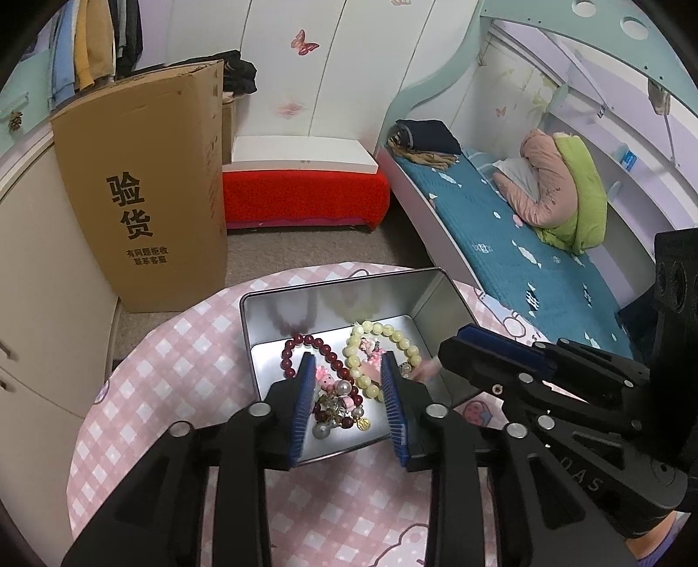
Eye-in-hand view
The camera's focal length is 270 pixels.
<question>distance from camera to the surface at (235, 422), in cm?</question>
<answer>6.9 cm</answer>
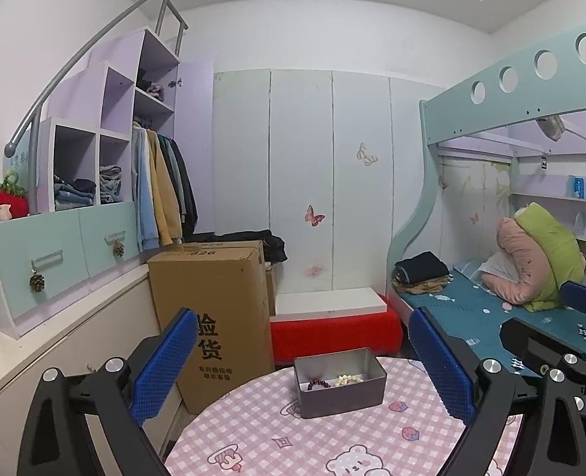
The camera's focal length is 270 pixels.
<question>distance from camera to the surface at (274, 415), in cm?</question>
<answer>37.8 cm</answer>
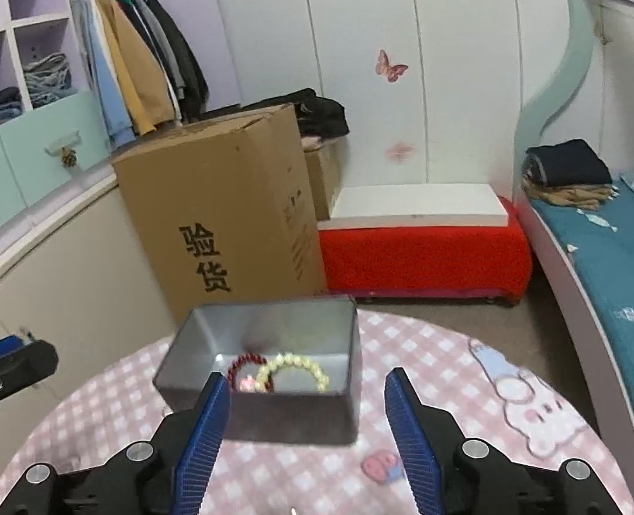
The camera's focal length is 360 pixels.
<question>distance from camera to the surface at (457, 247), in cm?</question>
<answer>119.9 cm</answer>
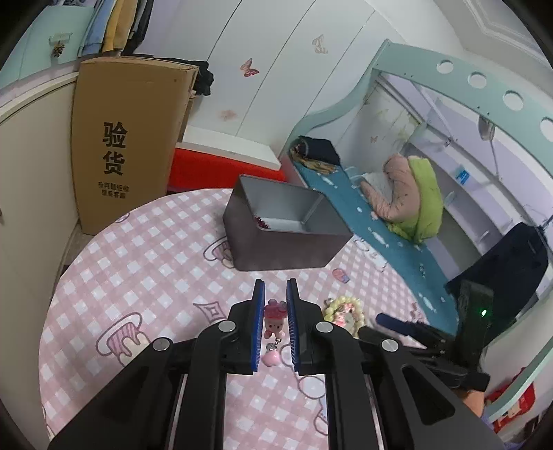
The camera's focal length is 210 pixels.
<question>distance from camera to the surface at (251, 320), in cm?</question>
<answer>8.4 cm</answer>
